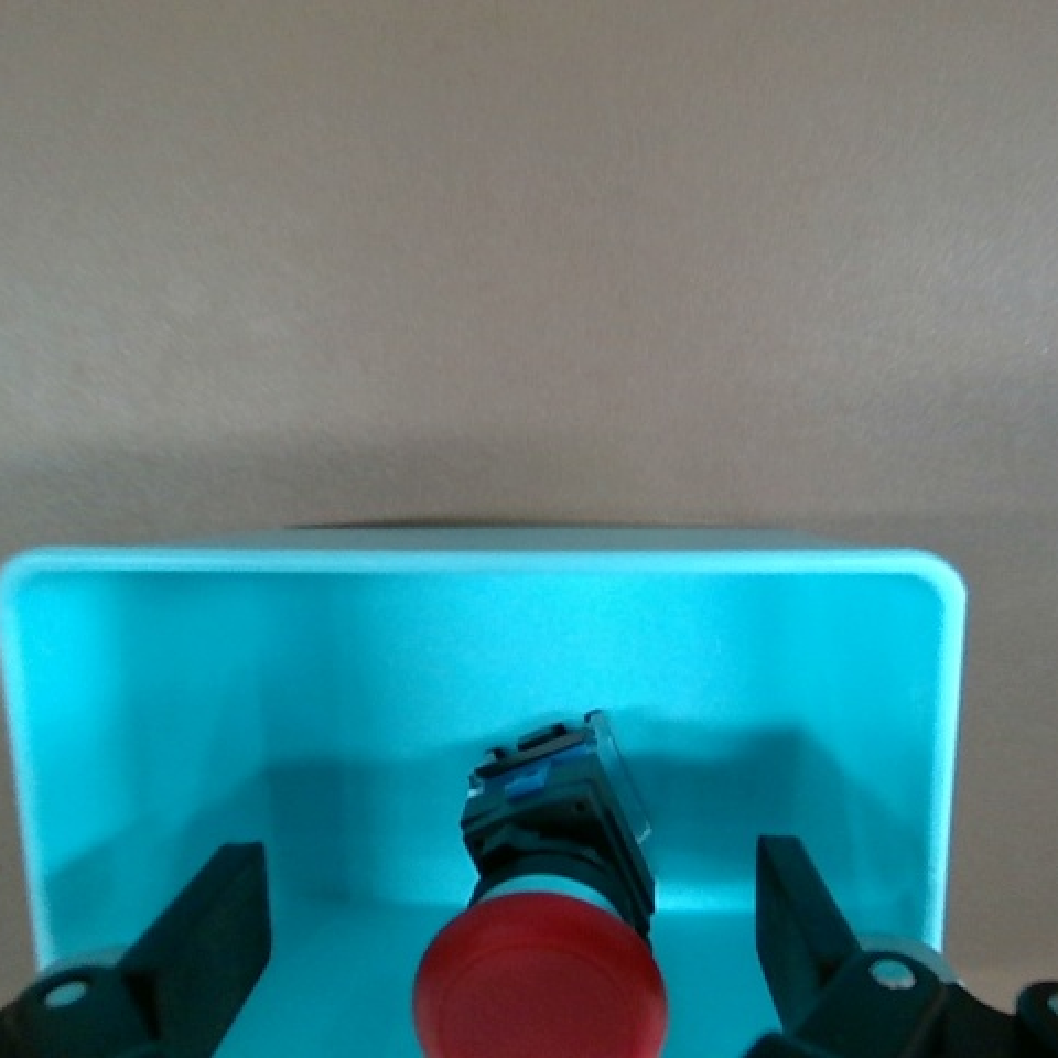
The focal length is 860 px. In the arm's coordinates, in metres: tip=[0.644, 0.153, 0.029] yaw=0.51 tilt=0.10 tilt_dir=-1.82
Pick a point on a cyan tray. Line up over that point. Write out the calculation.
Cyan tray: pixel (474, 640)
Spot straight below the gripper: (515, 861)
Offset right in the image ~ -0.014 m
Offset up in the image ~ 0.032 m
Image right, in the arm's axes = (cos(yaw), sin(yaw)) = (cos(0.51), sin(0.51)) = (0.873, 0.488)
Image up, in the arm's axes = (-sin(yaw), cos(yaw)) = (-0.488, 0.873)
Move = offset right * image right + offset up * image up = -0.014 * (0.873, 0.488) + 0.032 * (-0.488, 0.873) = (-0.028, 0.021) m
Target = tip + move = (0.644, 0.153) + (-0.028, 0.021) = (0.616, 0.174) m
Length of the move = sqrt((-0.028)**2 + 0.021**2) = 0.035 m
Lined up before moving (within 0.02 m)? 0.035 >= 0.02, so no
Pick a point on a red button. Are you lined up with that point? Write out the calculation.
Red button: pixel (538, 990)
Spot straight below the gripper: (515, 861)
Offset right in the image ~ 0.009 m
Offset up in the image ~ 0.003 m
Image right, in the arm's axes = (cos(yaw), sin(yaw)) = (cos(0.51), sin(0.51)) = (0.873, 0.488)
Image up, in the arm's axes = (-sin(yaw), cos(yaw)) = (-0.488, 0.873)
Move = offset right * image right + offset up * image up = 0.009 * (0.873, 0.488) + 0.003 * (-0.488, 0.873) = (0.006, 0.007) m
Target = tip + move = (0.644, 0.153) + (0.006, 0.007) = (0.650, 0.160) m
Length of the move = sqrt(0.006**2 + 0.007**2) = 0.009 m
Lined up (within 0.02 m)? 0.009 < 0.02, so yes
